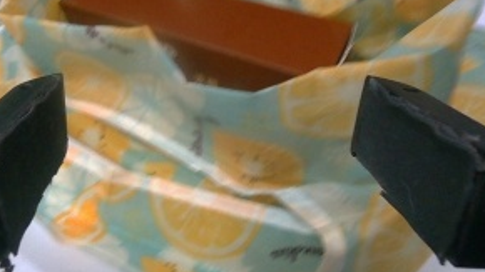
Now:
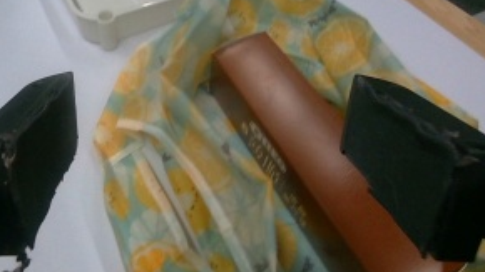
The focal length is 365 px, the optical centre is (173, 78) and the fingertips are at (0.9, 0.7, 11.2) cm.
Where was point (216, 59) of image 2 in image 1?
[64, 5]
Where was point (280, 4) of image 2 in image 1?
out of view
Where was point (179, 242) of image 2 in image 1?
[103, 172]
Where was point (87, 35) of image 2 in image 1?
out of view
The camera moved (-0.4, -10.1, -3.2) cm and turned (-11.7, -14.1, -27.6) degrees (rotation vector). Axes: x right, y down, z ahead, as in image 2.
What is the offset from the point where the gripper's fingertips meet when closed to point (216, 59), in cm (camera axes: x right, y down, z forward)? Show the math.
In image 1: (64, 5)
Lens distortion: small
With the camera's turn undone = (64, 5) rotated by (11.7, 14.1, 27.6) degrees = (215, -95)
Shift in y = -95 - 59 = -154 px
Pixels from centre = -95 - 78 = -173 px
Depth = (focal length * move down - pixels from centre * move ahead) / shift = (365 * (-10.1) - (-173) * (-3.2)) / (-154) = (-3686.5 - 553.6) / (-154) = -4240.1 / (-154) = 27.5 cm
Right of the camera = (x - centre x) * depth / focal length = (216 - 173) * 27.5 / 365 = 3.2 cm
Down from the camera = (y - centre y) * depth / focal length = (59 - 78) * 27.5 / 365 = -1.4 cm
Offset = (right, down, depth) - fingertips = (3.2, -1.4, 27.5) - (0.9, 0.7, 11.2) = (2.3, -2.1, 16.3) cm
Is that point where the fingertips would close? no
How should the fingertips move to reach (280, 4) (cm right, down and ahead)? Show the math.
In image 1: out of view, so can't triangulate
Estimated depth ≈ 31.9 cm
Right of the camera = (x - centre x) * depth / focal length = (280 - 173) * 31.9 / 365 = 9.4 cm
Down from the camera = (y - centre y) * depth / focal length = (4 - 78) * 31.9 / 365 = -6.5 cm
Offset = (right, down, depth) - fingertips = (9.4, -6.5, 31.9) - (0.9, 0.7, 11.2) = (8.5, -7.2, 20.7) cm
Is that point where the fingertips would close? no
